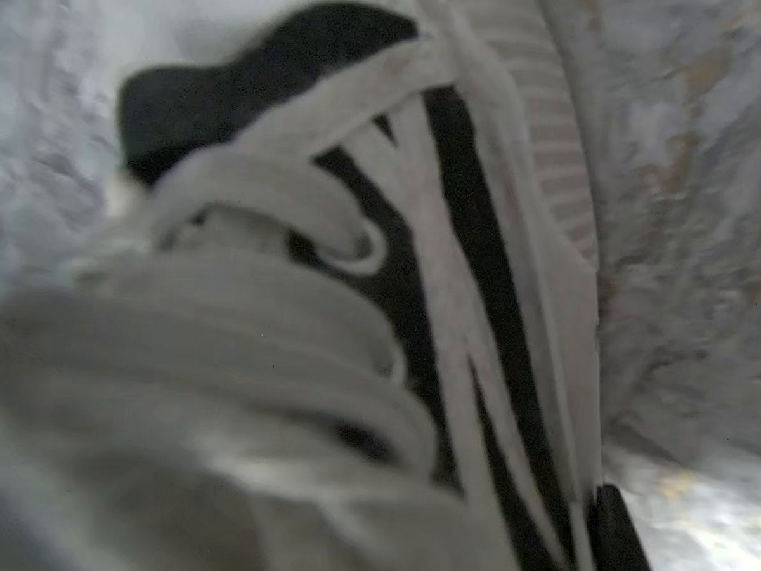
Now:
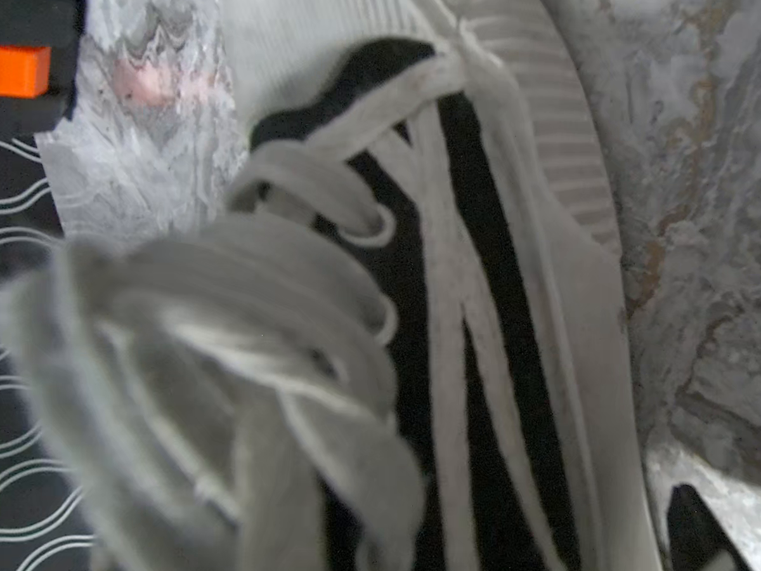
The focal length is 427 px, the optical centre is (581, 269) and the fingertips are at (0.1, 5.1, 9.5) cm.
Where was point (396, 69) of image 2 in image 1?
[370, 46]
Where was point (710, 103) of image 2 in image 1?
[686, 158]
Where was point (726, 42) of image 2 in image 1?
[711, 104]
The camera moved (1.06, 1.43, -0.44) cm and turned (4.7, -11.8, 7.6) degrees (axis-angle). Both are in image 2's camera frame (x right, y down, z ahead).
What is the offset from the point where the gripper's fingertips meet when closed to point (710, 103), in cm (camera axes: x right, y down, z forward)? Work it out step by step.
Same point in image 1: (686, 158)
Lens distortion: small
With the camera's turn undone = (686, 158) rotated by (-4.7, 11.8, -7.6) degrees = (768, 169)
Disparity in y = 169 - 103 = 66 px
Pixels from centre = 169 - 269 = -100 px
Depth = (focal length × move down - pixels from centre × move ahead) / disparity = (427 × 1.43 - (-100) × (-0.44)) / 66 = (610.61 - 44) / 66 = 566.61 / 66 = 8.6 cm
Right of the camera ≈ 2.6 cm
Down from the camera ≈ -3.1 cm
From the fingertips = (right, down, depth) - fingertips = (2.6, -3.1, 8.6) - (0.1, 5.1, 9.5) = (2.5, -8.2, -0.9) cm
Between the fingers? no
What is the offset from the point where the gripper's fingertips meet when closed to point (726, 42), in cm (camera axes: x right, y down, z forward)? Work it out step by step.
Same point in image 1: (711, 104)
Lens distortion: small
With the camera's turn undone = (711, 104) rotated by (-4.7, 11.8, -7.6) degrees = (786, 109)
Disparity in y = 109 - 42 = 67 px
Pixels from centre = 109 - 269 = -160 px
Depth = (focal length × move down - pixels from centre × move ahead) / disparity = (427 × 1.43 - (-160) × (-0.44)) / 67 = (610.61 - 70.4) / 67 = 540.21 / 67 = 8.1 cm
Right of the camera ≈ 2.8 cm
Down from the camera ≈ -4.0 cm
From the fingertips = (right, down, depth) - fingertips = (2.8, -4.0, 8.1) - (0.1, 5.1, 9.5) = (2.7, -9.1, -1.4) cm
Between the fingers? no
